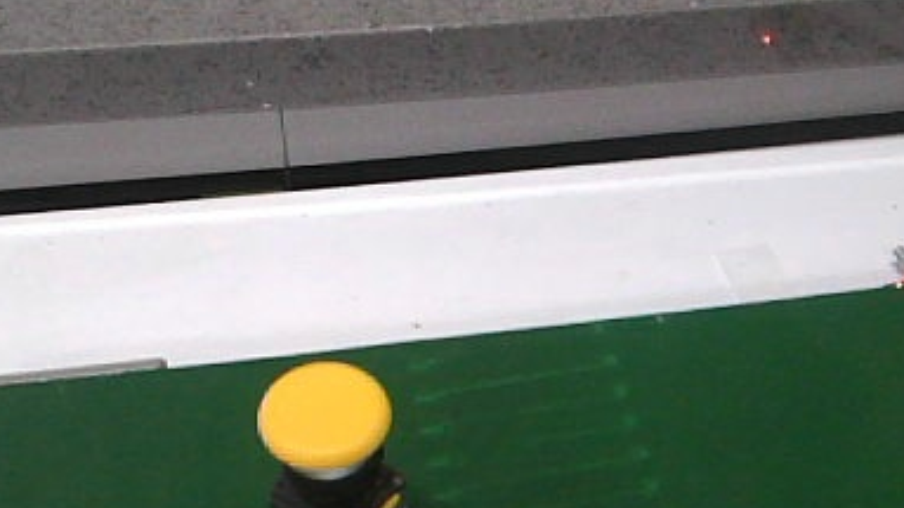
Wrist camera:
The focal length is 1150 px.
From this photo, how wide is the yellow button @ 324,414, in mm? 38mm
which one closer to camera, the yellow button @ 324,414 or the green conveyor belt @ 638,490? the yellow button
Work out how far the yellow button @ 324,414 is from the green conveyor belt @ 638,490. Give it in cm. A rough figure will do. 13cm
